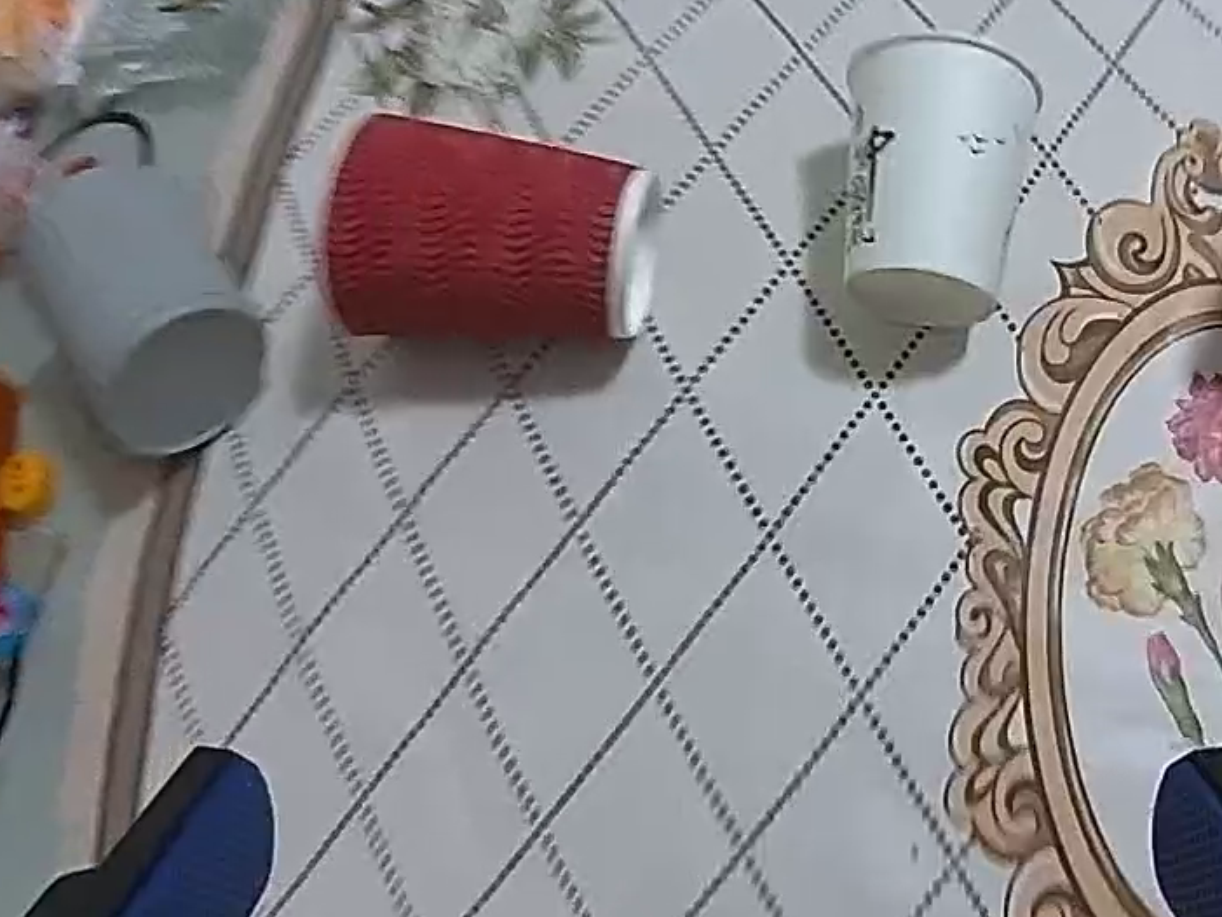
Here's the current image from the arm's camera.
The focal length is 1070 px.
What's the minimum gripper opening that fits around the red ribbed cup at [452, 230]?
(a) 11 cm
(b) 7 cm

b

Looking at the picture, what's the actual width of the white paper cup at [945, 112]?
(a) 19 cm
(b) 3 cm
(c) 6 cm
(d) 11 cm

c

